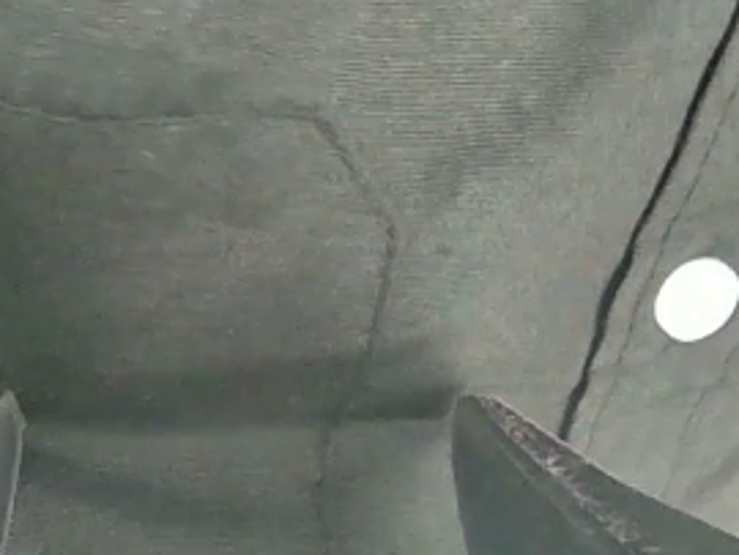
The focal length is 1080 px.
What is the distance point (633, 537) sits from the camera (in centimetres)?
9.6

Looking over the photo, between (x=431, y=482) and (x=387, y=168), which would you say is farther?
(x=431, y=482)

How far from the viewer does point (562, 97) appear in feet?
0.472

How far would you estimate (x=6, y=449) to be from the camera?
0.135m

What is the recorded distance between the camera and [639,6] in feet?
0.470

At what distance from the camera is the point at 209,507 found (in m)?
0.158

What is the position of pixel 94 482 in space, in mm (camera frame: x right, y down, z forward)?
(-38, 28, 144)

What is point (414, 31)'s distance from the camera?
0.131m

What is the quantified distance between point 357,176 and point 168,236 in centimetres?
2.5

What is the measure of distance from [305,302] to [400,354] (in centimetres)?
1.9

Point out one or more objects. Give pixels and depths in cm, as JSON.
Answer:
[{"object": "button", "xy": [696, 299], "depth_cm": 18.2}]

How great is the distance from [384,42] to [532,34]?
0.067 feet

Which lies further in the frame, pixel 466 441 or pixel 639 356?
pixel 639 356

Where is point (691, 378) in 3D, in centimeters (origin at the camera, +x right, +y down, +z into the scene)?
(5.5, 1.8, 19.4)

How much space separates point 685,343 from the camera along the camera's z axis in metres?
0.187

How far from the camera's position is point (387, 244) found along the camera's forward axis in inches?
5.65

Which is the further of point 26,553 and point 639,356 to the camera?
point 639,356
